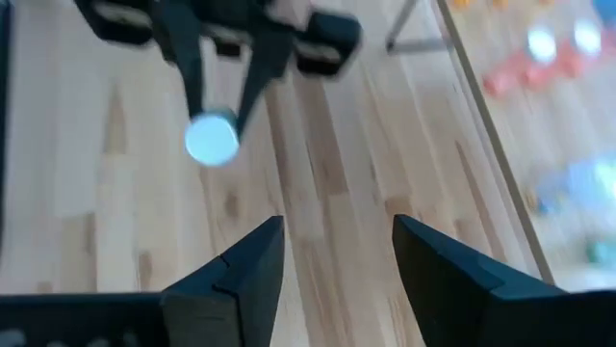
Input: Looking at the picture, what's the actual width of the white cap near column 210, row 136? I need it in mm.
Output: 28 millimeters, roughly.
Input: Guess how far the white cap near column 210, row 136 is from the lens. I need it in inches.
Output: Its depth is about 6.4 inches.
